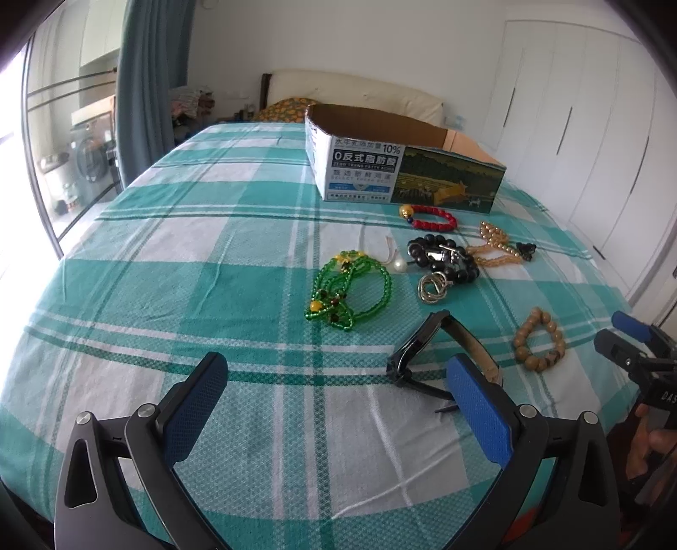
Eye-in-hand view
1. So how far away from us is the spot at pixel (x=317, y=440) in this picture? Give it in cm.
11.5 cm
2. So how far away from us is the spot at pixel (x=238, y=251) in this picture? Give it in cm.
21.4 cm
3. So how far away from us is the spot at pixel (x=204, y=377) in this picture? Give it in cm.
8.5 cm
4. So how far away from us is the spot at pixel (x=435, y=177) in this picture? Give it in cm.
30.1 cm
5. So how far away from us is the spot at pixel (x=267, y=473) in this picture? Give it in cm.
9.8 cm
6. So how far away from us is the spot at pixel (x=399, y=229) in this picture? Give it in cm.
27.8 cm
